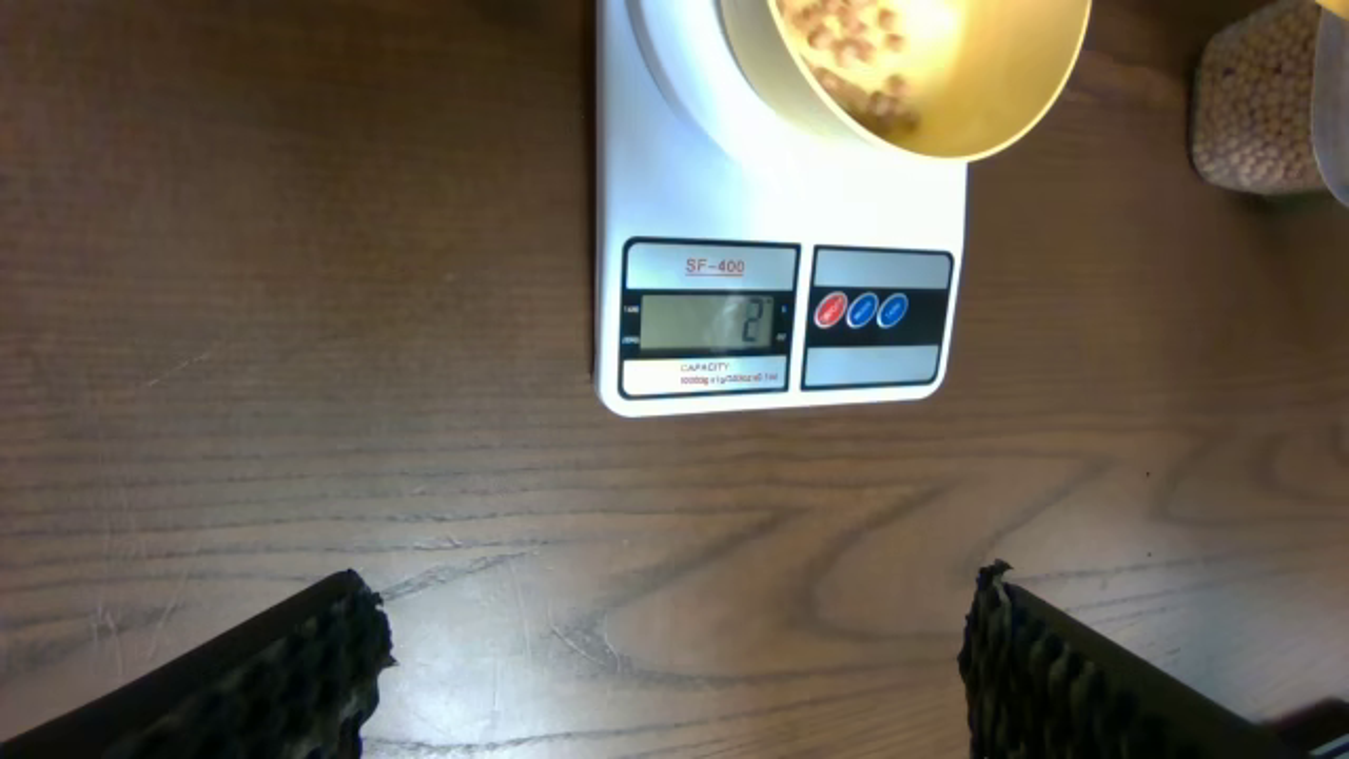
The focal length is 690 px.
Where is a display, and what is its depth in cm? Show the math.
Location: (705, 323)
Endpoints: (707, 296), (707, 348)
Size in the image = 348 - 296 = 52 px
True size ~ 1.9 cm
Depth = focal length * true size / size in the image = 690 * 1.9 / 52 = 25.2 cm
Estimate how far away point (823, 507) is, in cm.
29.3
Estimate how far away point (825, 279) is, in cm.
25.6
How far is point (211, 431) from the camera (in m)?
0.20
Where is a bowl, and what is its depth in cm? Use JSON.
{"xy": [991, 51], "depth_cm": 23.0}
